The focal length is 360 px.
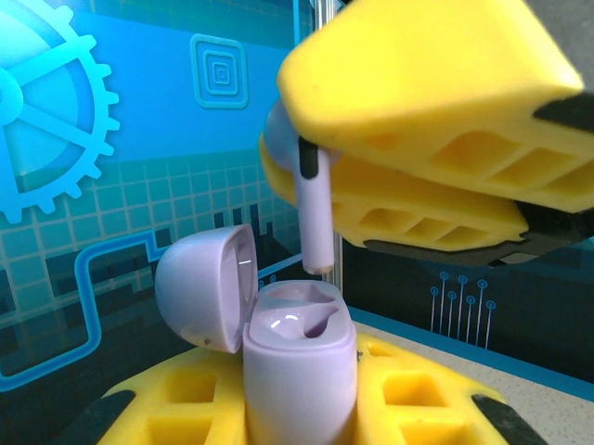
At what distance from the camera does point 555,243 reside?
0.09 meters

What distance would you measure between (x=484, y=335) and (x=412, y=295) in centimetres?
15.8

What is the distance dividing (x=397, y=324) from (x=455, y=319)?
127 mm

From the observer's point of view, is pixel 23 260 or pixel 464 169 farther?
pixel 23 260

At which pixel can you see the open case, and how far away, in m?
(299, 362), 0.054 m

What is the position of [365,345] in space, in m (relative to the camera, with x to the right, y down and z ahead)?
(0.015, 0.026, 0.077)

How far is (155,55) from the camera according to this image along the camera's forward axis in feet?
1.74

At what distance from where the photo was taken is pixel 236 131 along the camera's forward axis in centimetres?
65.8

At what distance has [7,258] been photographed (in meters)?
0.42

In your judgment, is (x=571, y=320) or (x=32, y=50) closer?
(x=32, y=50)

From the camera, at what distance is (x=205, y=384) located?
2.65 inches

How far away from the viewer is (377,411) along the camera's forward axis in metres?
0.06

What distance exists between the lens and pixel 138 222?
54.0cm

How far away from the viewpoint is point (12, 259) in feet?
1.40

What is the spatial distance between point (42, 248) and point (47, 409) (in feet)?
0.71

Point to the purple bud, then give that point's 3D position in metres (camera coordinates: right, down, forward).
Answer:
(314, 209), at (0.003, -0.002, 0.058)

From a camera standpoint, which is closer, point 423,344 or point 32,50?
point 32,50

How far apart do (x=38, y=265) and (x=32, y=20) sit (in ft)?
0.96

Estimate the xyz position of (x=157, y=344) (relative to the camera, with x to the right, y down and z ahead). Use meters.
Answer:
(-0.227, 0.200, 0.585)
